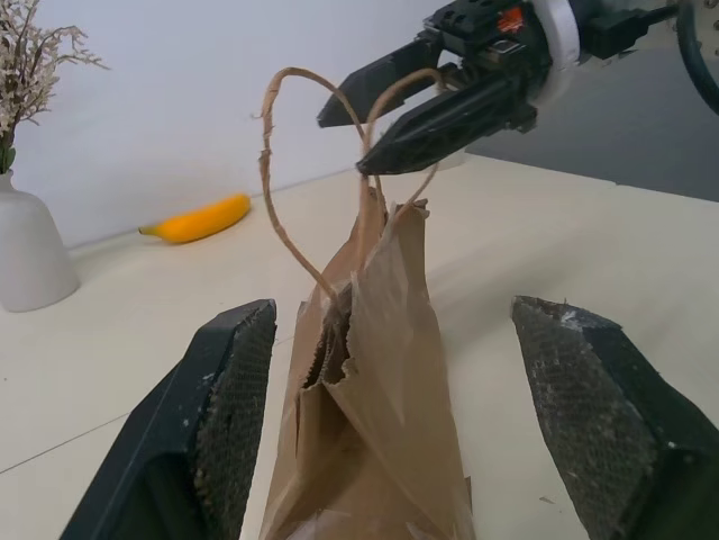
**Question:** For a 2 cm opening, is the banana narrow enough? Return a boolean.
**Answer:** false

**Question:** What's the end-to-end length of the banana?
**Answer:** Lengthwise, the banana comes in at around 13.6 cm.

